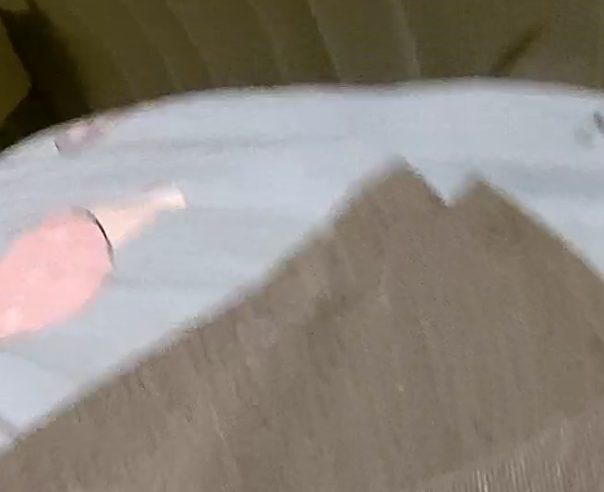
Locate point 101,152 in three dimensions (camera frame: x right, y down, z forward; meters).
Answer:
(-0.148, -0.074, 0.499)

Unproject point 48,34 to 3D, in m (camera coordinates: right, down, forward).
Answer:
(-0.553, -0.489, 1.425)

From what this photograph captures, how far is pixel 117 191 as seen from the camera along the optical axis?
16.76 inches

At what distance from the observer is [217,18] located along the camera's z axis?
1136 mm

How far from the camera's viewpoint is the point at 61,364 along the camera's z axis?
30.6cm

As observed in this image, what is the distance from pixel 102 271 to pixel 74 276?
0.066 ft

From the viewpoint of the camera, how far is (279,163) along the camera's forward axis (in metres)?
0.365

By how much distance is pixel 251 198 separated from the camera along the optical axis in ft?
1.140

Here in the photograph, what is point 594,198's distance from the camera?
24.7 centimetres

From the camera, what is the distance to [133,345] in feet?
0.955

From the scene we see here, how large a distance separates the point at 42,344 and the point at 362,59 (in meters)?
0.809

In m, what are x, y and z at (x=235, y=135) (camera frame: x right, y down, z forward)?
(-0.040, -0.068, 0.419)

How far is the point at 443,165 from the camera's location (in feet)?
0.994

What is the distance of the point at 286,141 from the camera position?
0.383 m

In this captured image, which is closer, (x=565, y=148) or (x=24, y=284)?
(x=565, y=148)

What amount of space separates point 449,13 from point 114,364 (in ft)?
2.488

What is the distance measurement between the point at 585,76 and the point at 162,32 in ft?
2.481

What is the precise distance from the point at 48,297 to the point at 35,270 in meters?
0.041

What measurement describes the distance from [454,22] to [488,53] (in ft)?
0.199
